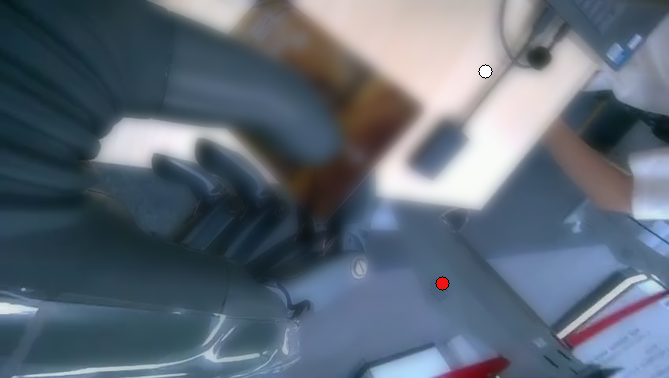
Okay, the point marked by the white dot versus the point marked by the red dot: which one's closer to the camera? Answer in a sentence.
The point marked by the white dot is closest.
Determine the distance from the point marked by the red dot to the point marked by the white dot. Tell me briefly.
approx 1.16 m
